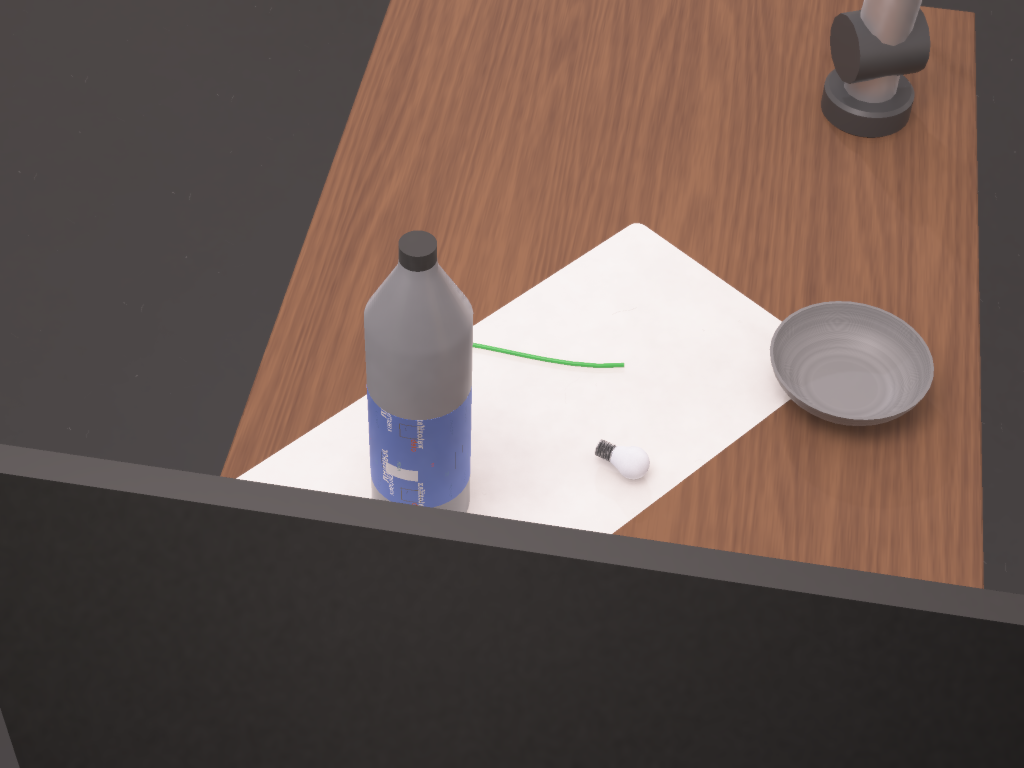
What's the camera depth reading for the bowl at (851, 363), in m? 1.8 m
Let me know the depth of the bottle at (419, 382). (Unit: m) 1.5 m
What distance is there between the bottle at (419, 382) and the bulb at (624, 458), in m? 0.3 m
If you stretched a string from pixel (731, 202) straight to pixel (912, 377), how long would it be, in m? 0.3 m
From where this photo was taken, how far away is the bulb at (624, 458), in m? 1.6 m
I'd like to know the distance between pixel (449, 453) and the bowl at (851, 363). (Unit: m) 0.4 m
